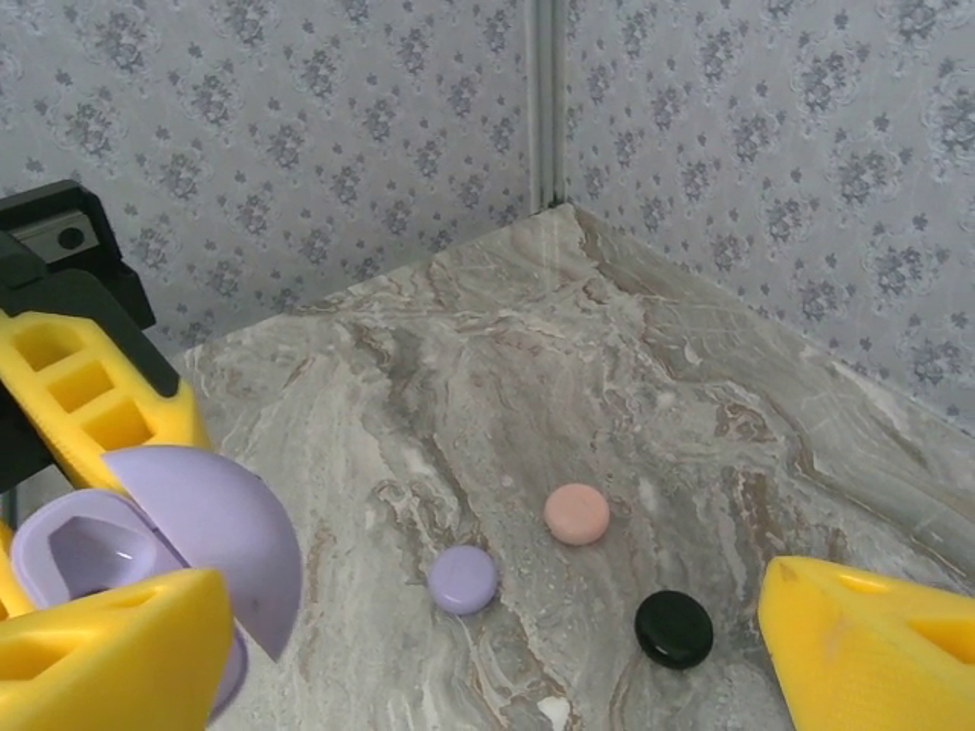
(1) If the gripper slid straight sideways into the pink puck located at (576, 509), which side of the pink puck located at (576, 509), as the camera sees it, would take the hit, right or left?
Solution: Left.
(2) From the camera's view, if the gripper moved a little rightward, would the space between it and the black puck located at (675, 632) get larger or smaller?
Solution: Smaller.
